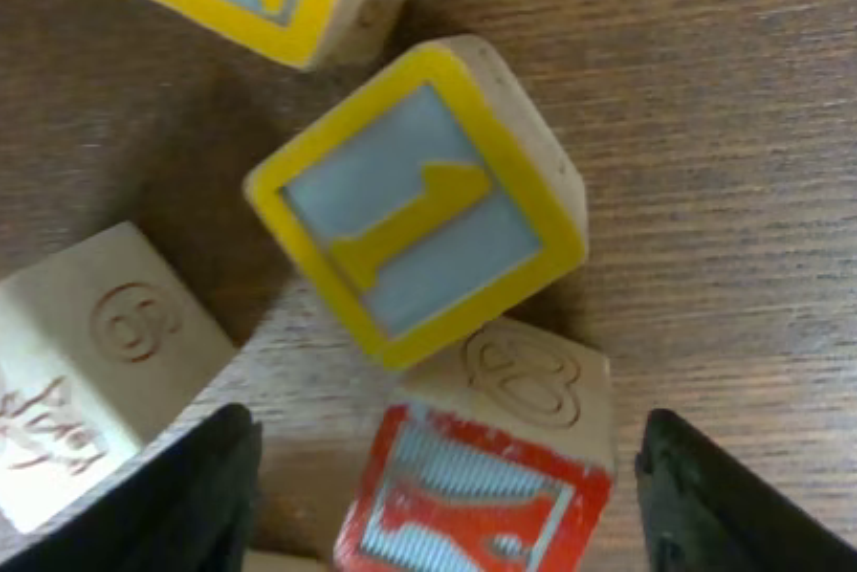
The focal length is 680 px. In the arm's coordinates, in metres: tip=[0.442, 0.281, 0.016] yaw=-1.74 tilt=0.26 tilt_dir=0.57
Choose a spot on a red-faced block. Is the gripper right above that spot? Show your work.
Red-faced block: pixel (489, 468)
Spot straight below the gripper: (443, 441)
Gap right in the image ≈ 0.008 m
Gap up in the image ≈ 0.002 m
Image right, in the arm's axes = (cos(yaw), sin(yaw)) = (cos(-1.74), sin(-1.74)) = (-0.168, -0.986)
Image up, in the arm's axes = (-sin(yaw), cos(yaw)) = (0.986, -0.168)
Move = gap right * image right + gap up * image up = 0.008 * (-0.168, -0.986) + 0.002 * (0.986, -0.168) = (0.001, -0.008) m
New position = tip + move = (0.442, 0.281) + (0.001, -0.008) = (0.443, 0.273) m
Distance to move = sqrt(0.001^2 + (-0.008)^2) = 0.008 m
Lined up (within 0.02 m)? 0.008 < 0.02, so yes
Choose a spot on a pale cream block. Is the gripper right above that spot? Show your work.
Pale cream block: pixel (70, 363)
Spot straight below the gripper: (443, 441)
Gap right in the image ≈ -0.052 m
Gap up in the image ≈ 0.009 m
Image right, in the arm's axes = (cos(yaw), sin(yaw)) = (cos(-1.74), sin(-1.74)) = (-0.168, -0.986)
Image up, in the arm's axes = (-sin(yaw), cos(yaw)) = (0.986, -0.168)
Move = gap right * image right + gap up * image up = -0.052 * (-0.168, -0.986) + 0.009 * (0.986, -0.168) = (0.018, 0.050) m
New position = tip + move = (0.442, 0.281) + (0.018, 0.050) = (0.460, 0.331) m
Distance to move = sqrt(0.018^2 + 0.050^2) = 0.053 m
Lined up (within 0.02 m)? 0.053 >= 0.02, so no
